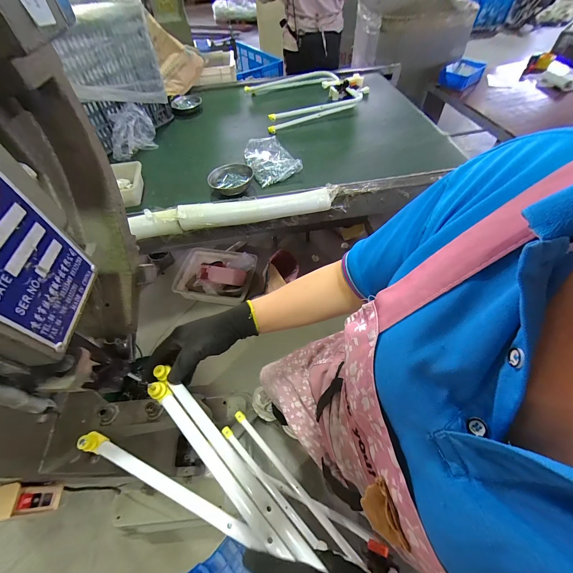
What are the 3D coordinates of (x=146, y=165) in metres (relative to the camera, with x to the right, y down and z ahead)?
(-0.516, -0.446, 0.977)

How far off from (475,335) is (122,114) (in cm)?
133.5

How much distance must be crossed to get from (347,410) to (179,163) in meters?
1.136

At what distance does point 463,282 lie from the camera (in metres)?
0.191

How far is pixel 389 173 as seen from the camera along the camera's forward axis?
101.6cm

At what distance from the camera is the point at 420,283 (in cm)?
21.5

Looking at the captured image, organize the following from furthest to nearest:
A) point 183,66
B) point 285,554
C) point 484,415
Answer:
point 183,66, point 285,554, point 484,415

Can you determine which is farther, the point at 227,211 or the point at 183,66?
the point at 183,66

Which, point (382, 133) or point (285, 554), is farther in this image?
point (382, 133)

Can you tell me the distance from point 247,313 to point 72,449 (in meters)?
0.411

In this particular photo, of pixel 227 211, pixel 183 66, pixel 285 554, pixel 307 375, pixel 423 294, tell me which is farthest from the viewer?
pixel 183 66

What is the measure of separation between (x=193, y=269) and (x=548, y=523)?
1.858 m

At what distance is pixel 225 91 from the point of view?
5.321 ft

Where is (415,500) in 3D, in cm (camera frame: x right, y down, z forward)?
(8.9, 14.7, 18.3)

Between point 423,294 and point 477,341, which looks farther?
point 423,294

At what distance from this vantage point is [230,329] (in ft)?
1.285

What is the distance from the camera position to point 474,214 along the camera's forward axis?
0.655 ft

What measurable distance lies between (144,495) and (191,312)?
0.901 m

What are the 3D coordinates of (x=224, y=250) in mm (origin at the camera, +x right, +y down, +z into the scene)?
(-432, -254, 1864)

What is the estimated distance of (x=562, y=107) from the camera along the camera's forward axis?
5.660 feet

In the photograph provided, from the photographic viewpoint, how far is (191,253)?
181.8 centimetres

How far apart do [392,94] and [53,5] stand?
168.0 centimetres

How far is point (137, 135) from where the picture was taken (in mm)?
1109
